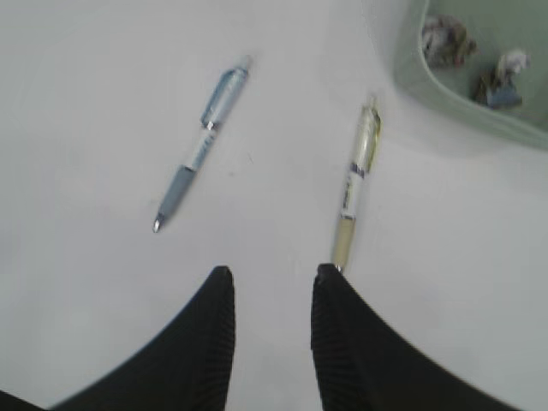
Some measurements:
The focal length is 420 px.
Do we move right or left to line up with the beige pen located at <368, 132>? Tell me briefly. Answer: Right, no doubt.
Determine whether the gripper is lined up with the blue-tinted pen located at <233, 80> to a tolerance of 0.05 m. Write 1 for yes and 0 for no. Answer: 1
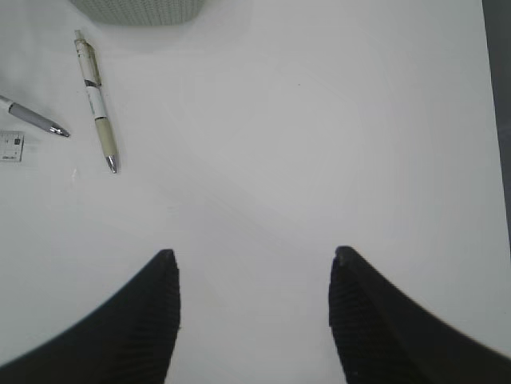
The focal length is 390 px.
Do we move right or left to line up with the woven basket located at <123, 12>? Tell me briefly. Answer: Left, no doubt.
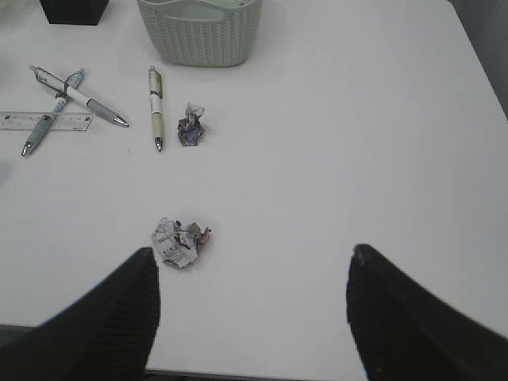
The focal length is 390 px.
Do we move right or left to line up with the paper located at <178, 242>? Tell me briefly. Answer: Left, no doubt.
